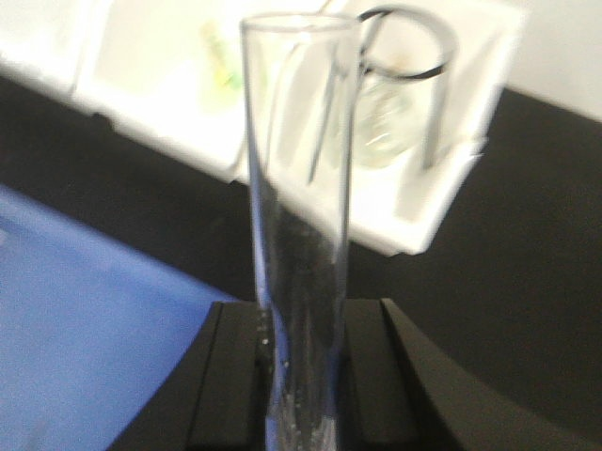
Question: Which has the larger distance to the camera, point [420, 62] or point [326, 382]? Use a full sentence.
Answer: Measured from the camera, the farther of point [420, 62] and point [326, 382] is point [420, 62].

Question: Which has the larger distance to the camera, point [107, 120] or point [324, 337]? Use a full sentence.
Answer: Measured from the camera, the farther of point [107, 120] and point [324, 337] is point [107, 120].

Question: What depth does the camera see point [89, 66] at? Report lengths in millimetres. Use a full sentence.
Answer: Looking through the camera, point [89, 66] is about 392 mm away.

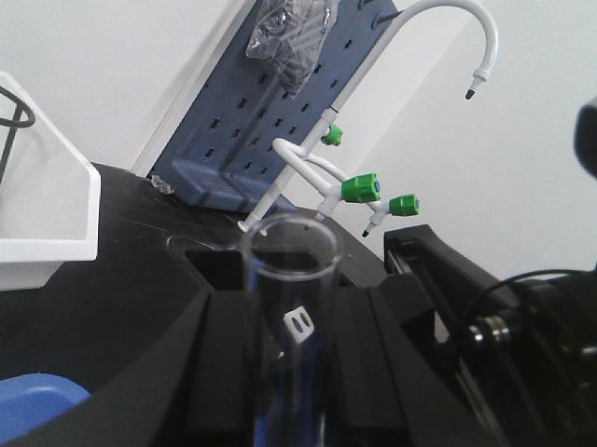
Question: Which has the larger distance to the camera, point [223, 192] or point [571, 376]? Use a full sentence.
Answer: Measured from the camera, the farther of point [223, 192] and point [571, 376] is point [223, 192].

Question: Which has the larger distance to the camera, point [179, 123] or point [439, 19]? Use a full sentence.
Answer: Measured from the camera, the farther of point [179, 123] and point [439, 19] is point [439, 19].

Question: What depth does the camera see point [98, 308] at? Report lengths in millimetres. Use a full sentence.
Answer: Looking through the camera, point [98, 308] is about 441 mm away.

